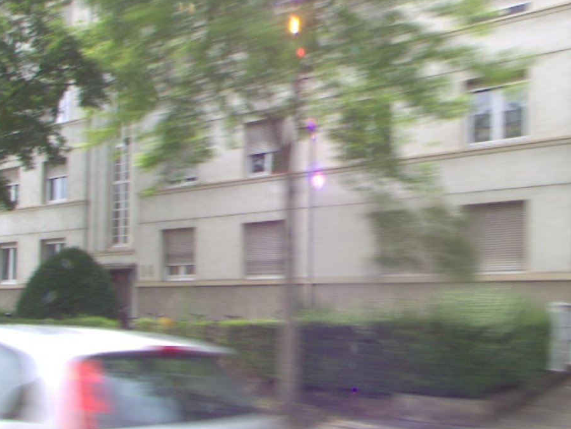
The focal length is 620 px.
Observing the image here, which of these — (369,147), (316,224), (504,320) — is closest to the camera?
(504,320)

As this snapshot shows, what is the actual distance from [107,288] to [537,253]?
1087cm

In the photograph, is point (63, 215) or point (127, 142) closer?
point (127, 142)

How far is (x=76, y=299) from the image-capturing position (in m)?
15.9

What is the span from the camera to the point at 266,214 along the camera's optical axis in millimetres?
19098

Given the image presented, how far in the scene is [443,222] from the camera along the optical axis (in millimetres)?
15643

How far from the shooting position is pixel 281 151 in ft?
29.3

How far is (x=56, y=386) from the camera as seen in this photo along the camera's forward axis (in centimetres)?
298

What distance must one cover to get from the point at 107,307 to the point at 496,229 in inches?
397

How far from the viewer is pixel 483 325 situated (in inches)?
303

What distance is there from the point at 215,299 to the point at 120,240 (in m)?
5.64

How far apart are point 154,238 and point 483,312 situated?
1539 cm

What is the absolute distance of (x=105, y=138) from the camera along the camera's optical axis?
8.54m

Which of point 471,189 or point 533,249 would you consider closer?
point 533,249

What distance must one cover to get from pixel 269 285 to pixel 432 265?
17.1 feet

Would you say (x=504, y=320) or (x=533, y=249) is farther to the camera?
(x=533, y=249)

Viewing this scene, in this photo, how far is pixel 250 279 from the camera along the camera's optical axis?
19320 mm

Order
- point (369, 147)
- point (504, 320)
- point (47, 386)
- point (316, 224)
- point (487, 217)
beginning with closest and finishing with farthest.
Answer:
point (47, 386) → point (504, 320) → point (369, 147) → point (487, 217) → point (316, 224)

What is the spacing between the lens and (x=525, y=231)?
14605mm

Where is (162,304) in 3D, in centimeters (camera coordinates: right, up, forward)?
(-412, -296, 2125)

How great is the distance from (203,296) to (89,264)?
4.49 meters

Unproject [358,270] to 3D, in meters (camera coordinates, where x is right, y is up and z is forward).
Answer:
(2.00, -1.47, 16.83)

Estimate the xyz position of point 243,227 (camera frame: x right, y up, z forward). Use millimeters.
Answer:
(-1295, -396, 19619)
